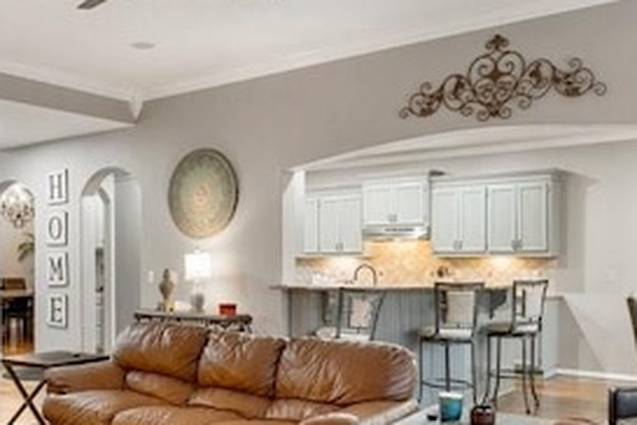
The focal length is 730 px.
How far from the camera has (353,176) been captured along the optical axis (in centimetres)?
1018

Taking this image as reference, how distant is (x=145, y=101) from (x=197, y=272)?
6.11 ft

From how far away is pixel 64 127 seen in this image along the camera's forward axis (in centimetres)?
727

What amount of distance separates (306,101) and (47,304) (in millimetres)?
4356

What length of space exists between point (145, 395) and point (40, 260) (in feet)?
15.8

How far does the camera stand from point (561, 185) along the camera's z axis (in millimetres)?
9072

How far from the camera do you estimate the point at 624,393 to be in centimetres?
435

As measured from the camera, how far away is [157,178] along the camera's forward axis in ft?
23.3

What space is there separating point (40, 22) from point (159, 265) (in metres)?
2.79

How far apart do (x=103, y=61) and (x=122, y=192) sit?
3.83m

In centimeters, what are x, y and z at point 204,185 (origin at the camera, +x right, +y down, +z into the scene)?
(-108, -24, 673)

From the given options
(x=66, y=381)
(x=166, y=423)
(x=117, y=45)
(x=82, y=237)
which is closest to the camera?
(x=166, y=423)

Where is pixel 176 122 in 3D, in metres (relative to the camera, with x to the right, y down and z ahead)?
(-1.39, -0.86, 6.99)

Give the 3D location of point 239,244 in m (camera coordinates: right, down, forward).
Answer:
(-0.74, 0.29, 6.57)

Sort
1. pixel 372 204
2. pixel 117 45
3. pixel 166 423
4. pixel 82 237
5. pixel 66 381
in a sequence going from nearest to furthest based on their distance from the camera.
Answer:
pixel 166 423 < pixel 66 381 < pixel 117 45 < pixel 82 237 < pixel 372 204

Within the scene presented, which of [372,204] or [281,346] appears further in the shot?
[372,204]

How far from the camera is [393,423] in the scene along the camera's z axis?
138 inches

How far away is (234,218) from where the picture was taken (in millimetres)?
6573

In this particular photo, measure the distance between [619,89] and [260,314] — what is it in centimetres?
321

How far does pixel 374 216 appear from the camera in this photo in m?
9.72

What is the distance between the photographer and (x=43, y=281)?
8.51 m

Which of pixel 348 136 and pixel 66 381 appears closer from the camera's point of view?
pixel 66 381
